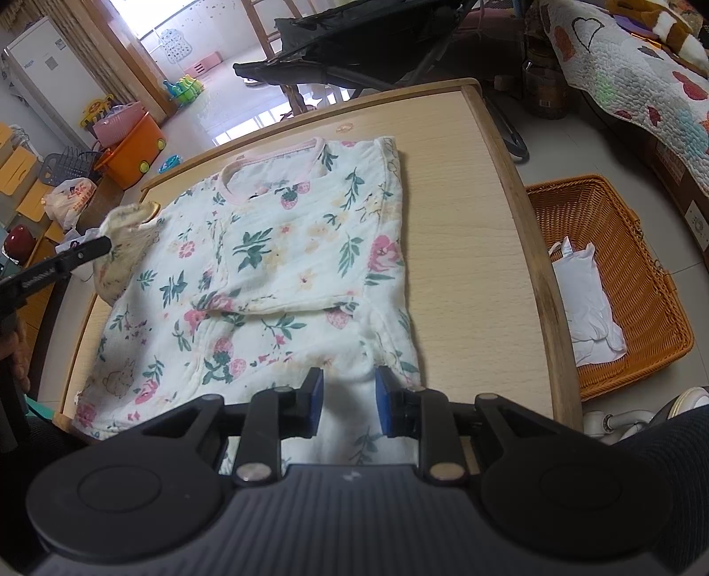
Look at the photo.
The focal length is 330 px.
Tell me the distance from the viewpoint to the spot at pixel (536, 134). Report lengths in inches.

33.3

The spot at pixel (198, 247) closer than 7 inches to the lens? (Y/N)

N.

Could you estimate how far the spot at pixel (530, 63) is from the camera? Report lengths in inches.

29.9

